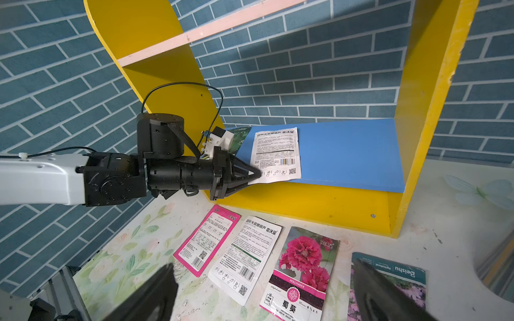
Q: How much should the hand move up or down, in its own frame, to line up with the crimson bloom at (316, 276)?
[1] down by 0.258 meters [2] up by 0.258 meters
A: 1
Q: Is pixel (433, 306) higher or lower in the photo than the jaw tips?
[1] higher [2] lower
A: 2
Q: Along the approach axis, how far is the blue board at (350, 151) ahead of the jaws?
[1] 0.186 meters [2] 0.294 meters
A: 2
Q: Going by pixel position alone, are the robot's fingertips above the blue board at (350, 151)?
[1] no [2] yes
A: 1
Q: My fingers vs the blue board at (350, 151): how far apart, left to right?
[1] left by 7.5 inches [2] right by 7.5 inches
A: 2
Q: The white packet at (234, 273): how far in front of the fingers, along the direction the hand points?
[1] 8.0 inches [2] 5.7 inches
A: 1
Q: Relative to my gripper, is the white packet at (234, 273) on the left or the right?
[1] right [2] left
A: 2
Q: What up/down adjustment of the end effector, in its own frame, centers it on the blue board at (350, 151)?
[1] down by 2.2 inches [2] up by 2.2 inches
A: 1
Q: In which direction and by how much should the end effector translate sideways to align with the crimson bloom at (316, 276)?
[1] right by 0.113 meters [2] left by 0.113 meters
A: 1
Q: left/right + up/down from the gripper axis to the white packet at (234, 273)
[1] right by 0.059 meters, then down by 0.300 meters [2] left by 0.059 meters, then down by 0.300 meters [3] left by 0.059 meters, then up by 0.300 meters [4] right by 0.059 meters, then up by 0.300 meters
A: 2
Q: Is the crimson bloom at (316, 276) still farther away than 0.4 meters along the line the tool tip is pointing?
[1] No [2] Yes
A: 1
